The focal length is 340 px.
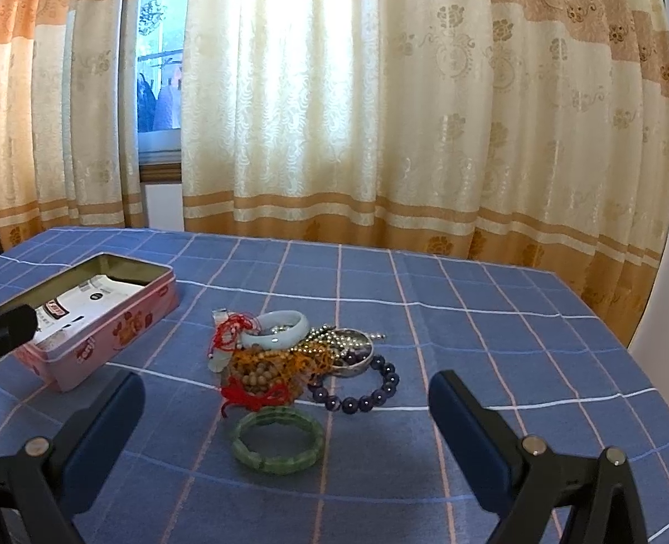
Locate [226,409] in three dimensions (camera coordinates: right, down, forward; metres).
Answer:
(-0.086, 0.114, 0.255)

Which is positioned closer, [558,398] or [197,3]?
[558,398]

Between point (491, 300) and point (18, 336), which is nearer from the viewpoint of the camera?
point (18, 336)

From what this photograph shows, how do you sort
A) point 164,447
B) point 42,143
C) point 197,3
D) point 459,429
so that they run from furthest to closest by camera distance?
point 42,143
point 197,3
point 164,447
point 459,429

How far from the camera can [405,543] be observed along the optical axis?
0.163 meters

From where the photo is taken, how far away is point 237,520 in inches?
6.53

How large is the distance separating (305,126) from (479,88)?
494mm

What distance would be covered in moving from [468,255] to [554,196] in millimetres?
381

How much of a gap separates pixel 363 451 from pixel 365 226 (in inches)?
29.87

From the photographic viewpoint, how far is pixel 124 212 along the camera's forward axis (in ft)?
3.042

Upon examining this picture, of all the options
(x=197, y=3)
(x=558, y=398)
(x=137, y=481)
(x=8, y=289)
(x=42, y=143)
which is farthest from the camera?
(x=42, y=143)

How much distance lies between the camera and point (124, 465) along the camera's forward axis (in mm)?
181

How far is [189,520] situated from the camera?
158 mm

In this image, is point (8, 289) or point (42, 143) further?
point (42, 143)

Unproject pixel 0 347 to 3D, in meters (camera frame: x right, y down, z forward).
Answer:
(-0.133, 0.031, 0.085)

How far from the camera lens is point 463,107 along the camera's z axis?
2.661 feet

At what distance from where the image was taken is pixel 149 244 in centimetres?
55.6

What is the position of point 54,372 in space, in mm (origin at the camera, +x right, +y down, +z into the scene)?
(-243, 91, 217)

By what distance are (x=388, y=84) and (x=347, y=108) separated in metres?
0.133

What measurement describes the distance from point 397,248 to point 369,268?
448 millimetres

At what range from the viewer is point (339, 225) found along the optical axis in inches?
39.22

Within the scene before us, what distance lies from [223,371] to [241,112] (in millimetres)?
715

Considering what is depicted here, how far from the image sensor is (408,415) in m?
0.270
